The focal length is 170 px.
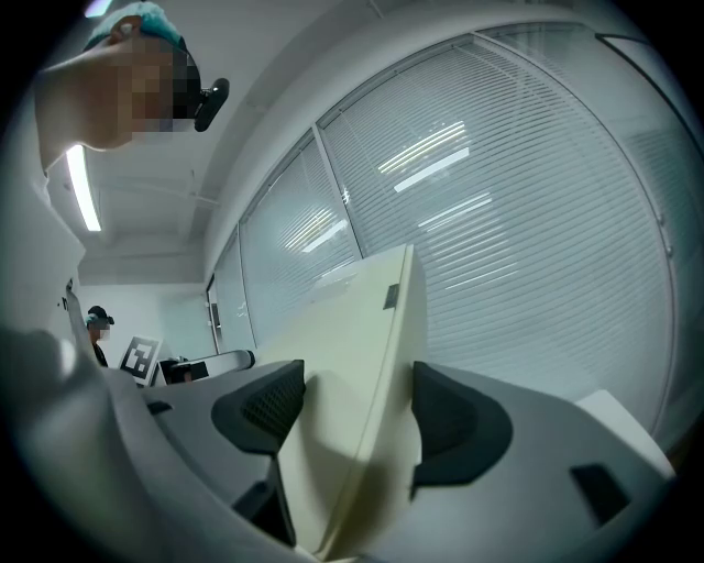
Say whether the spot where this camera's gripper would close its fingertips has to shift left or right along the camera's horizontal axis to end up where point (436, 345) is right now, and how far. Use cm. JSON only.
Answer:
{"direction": "right", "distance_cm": 27.2}

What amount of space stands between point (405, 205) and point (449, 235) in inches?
7.35

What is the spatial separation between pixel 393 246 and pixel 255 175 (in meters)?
1.486

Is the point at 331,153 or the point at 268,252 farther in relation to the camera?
the point at 268,252

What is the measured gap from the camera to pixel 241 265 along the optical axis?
131.6 cm

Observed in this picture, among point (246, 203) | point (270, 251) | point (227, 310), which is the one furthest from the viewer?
point (227, 310)

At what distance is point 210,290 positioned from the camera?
2506 mm

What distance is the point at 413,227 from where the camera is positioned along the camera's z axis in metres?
0.525

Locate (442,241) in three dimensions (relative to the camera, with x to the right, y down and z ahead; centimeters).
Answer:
(27.9, -11.8, 47.2)

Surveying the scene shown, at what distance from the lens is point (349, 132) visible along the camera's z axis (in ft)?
2.253

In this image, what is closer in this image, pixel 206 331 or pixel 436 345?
pixel 436 345

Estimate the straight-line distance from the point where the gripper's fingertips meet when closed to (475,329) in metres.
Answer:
0.488

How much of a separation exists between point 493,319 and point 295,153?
4.481ft

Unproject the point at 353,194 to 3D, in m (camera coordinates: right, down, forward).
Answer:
(0.004, -0.363, 0.660)

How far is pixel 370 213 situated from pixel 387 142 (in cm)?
33.1

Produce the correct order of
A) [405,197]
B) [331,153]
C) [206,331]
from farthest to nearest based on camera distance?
1. [206,331]
2. [331,153]
3. [405,197]

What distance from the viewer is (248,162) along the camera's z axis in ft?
4.653

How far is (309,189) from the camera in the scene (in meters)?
0.824

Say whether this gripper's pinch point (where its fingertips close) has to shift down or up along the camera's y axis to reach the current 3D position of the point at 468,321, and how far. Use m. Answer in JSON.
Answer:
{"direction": "down", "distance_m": 0.072}

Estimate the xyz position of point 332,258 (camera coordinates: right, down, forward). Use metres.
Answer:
(-0.087, -0.089, 0.717)

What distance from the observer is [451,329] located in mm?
452

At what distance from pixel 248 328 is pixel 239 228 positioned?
0.939 m

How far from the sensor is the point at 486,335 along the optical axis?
392mm

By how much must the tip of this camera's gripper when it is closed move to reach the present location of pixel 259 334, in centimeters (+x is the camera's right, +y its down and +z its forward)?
(-70.7, 37.0, 102.9)

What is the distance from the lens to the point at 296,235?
872 millimetres

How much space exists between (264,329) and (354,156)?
1.195 metres

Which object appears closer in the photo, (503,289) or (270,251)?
(503,289)
